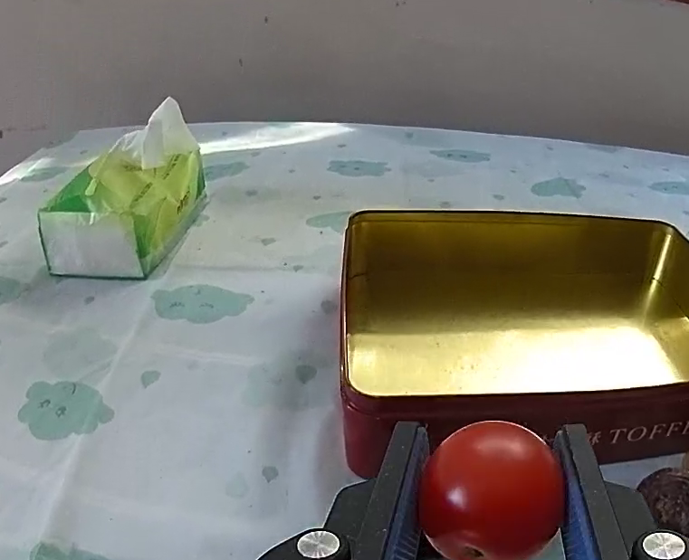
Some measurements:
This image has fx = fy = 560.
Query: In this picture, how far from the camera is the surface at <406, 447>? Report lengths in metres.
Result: It's 0.108 metres away.
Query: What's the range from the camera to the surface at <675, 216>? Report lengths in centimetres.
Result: 48.7 centimetres.
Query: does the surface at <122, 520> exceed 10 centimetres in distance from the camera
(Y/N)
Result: Y
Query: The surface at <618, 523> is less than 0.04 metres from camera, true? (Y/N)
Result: N
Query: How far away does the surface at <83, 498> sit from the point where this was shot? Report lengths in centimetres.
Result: Close to 23.1 centimetres.
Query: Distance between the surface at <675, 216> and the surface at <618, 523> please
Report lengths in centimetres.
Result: That's roughly 51.0 centimetres.
